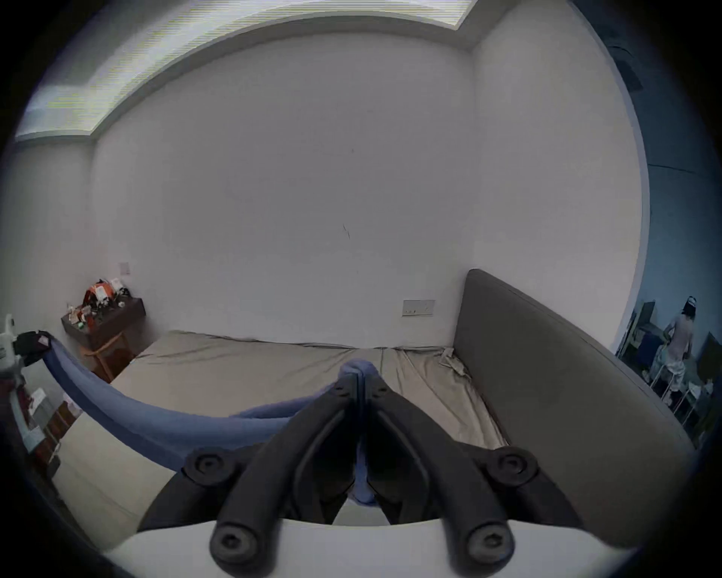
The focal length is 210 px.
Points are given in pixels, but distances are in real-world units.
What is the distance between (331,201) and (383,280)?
0.47 metres

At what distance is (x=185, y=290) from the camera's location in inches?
42.82

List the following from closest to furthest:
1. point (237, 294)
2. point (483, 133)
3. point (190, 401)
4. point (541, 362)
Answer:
1. point (541, 362)
2. point (190, 401)
3. point (483, 133)
4. point (237, 294)

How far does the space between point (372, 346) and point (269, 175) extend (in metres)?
1.07

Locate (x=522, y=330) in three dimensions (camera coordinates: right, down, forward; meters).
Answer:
(0.560, 0.140, 0.595)

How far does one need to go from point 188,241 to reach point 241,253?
16.00 inches

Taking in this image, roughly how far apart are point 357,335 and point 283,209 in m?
0.78

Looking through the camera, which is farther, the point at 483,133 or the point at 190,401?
the point at 483,133

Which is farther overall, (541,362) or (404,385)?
(404,385)

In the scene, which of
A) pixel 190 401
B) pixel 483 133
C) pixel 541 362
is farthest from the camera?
pixel 483 133

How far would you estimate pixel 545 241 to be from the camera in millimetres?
790

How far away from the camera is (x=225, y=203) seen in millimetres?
924

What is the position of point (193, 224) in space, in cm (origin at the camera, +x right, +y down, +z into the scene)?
(-96.7, -37.5, 95.1)

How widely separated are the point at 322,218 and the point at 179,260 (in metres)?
0.97

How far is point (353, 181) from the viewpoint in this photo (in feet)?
3.00

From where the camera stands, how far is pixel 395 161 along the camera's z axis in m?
0.88

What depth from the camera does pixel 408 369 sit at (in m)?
1.03

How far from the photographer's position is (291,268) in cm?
105.2

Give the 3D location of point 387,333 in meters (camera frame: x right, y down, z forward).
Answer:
(0.147, 0.247, 1.182)

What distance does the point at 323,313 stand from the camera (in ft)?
3.74

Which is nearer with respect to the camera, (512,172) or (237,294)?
(512,172)

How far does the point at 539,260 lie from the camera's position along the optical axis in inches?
32.38

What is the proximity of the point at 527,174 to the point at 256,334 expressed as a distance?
1.74 meters
